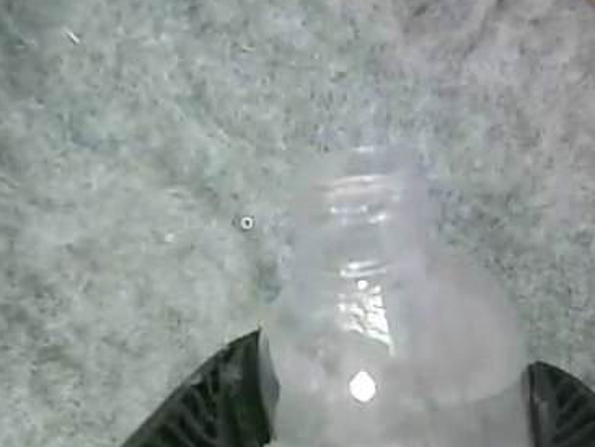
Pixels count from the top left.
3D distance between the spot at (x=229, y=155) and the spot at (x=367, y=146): 3 centimeters
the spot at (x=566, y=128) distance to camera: 17 centimeters
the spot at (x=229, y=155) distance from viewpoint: 17 centimeters
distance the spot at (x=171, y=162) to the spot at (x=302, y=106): 3 centimeters
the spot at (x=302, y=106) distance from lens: 17 centimeters
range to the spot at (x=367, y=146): 17 centimeters
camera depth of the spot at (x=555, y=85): 17 centimeters
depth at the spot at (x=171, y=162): 17 centimeters
